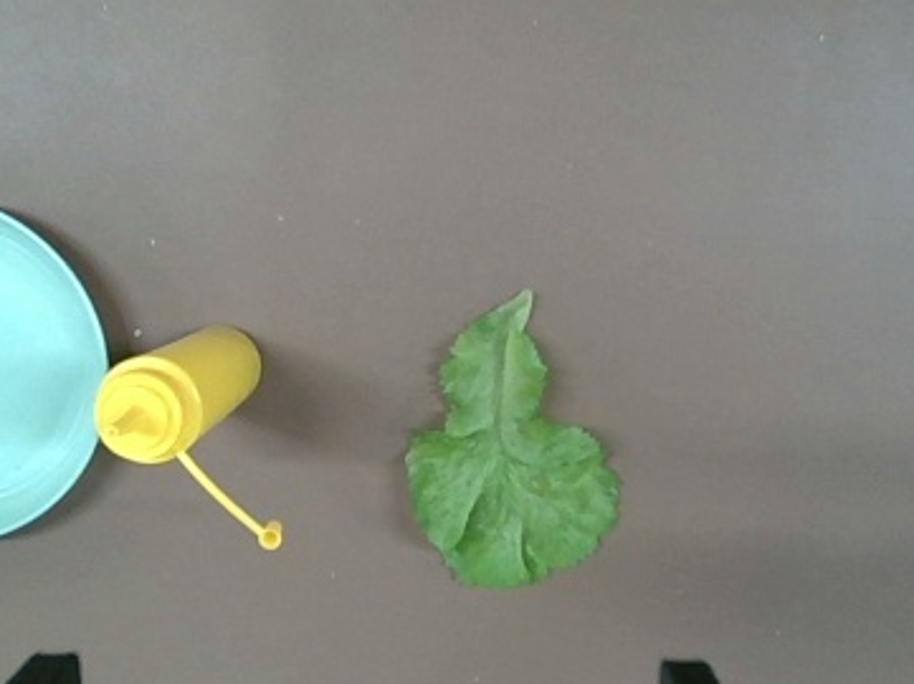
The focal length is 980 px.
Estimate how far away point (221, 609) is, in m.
0.584
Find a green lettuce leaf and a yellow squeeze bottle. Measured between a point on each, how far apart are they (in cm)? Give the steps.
Green lettuce leaf: at (515, 487), depth ≈ 56.1 cm
Yellow squeeze bottle: at (175, 391), depth ≈ 41.7 cm
Gap in the image plane ≈ 16.8 cm
Depth gap = 56.1 - 41.7 = 14.4 cm
Distance = √(gap in the image plane² + depth gap²) = √(16.8² + 14.4²) = 22.1 cm
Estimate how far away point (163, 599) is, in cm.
58.3
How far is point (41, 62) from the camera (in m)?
0.545
